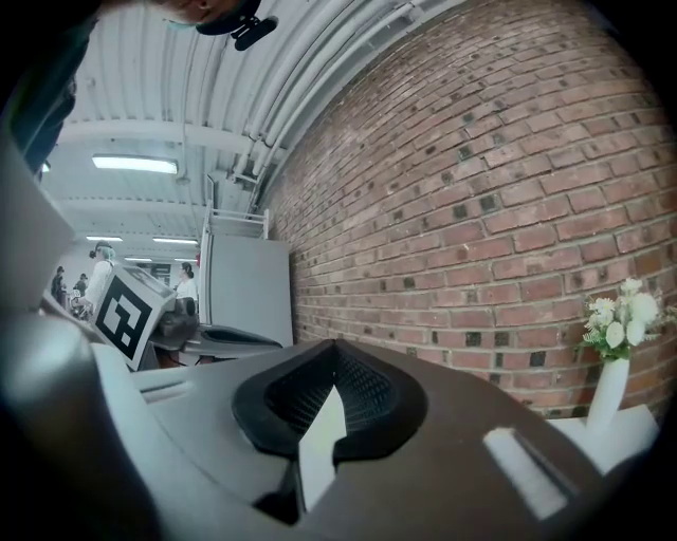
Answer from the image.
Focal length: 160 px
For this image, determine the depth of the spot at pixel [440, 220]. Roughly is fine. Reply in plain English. Somewhere near 420 mm.
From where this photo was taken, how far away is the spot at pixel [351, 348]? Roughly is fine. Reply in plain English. Roughly 96 mm from the viewpoint.
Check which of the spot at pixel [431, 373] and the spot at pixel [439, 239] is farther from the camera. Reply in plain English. I'd go with the spot at pixel [439, 239].
